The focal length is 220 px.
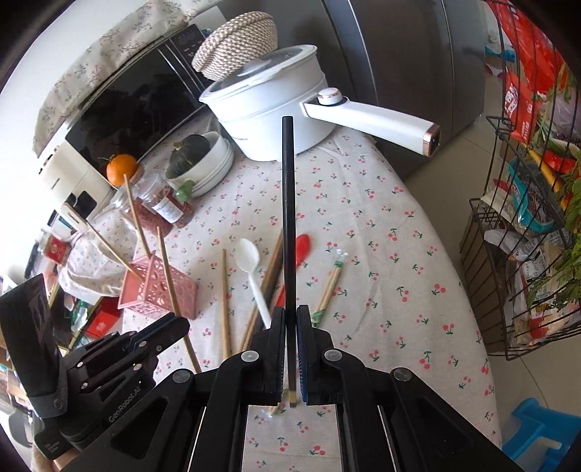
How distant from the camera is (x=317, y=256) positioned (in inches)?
11.13

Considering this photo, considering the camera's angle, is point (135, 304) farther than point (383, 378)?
Yes

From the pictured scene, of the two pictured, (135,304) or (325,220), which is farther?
(325,220)

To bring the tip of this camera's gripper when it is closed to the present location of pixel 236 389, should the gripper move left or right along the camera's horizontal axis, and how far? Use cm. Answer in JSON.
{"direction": "left", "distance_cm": 1.9}

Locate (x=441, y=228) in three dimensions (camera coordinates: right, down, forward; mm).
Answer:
(411, -74, 514)

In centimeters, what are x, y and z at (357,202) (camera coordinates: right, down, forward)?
(9.1, -7.5, 29.9)

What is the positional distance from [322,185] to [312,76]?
19.0cm

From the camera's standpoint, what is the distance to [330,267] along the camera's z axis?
269mm

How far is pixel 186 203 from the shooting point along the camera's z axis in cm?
41.0

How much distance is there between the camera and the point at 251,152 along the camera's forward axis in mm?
392

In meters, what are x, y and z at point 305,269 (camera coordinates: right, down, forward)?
(0.016, 0.018, 0.280)

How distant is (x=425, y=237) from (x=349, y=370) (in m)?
0.227

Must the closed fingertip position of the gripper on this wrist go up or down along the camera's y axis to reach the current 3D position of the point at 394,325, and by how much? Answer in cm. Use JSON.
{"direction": "down", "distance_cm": 3.6}

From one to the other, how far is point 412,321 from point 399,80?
0.494m

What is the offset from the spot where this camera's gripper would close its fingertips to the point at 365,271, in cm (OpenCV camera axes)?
(8.3, -1.8, 12.0)

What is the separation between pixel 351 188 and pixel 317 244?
4.12 inches

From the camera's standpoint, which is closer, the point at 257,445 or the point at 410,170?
the point at 257,445

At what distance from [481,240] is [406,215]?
205 mm

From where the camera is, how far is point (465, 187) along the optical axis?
537 mm

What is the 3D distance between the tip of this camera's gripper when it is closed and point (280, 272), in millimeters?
164

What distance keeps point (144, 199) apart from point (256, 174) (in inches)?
8.75

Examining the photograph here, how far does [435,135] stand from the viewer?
0.183 meters

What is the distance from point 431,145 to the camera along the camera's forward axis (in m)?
0.187

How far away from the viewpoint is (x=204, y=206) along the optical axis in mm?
427

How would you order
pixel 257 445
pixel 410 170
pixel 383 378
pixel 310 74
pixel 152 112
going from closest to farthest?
1. pixel 383 378
2. pixel 257 445
3. pixel 310 74
4. pixel 152 112
5. pixel 410 170

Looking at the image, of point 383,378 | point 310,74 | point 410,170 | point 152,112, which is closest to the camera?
point 383,378

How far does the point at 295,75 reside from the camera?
0.253m
